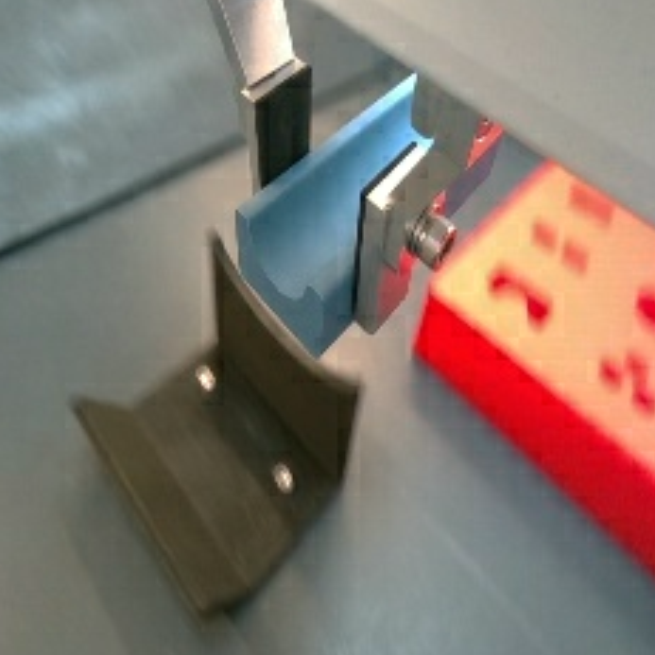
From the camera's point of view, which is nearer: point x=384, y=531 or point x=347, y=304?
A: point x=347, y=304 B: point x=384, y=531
A
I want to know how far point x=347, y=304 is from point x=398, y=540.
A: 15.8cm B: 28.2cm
A
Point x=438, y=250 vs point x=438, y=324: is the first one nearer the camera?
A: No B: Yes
B
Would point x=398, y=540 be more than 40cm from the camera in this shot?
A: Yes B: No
B
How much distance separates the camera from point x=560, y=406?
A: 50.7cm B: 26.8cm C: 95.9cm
B
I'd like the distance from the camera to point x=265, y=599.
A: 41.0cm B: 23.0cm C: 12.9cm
B
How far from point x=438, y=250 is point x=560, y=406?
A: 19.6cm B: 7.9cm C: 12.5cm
A
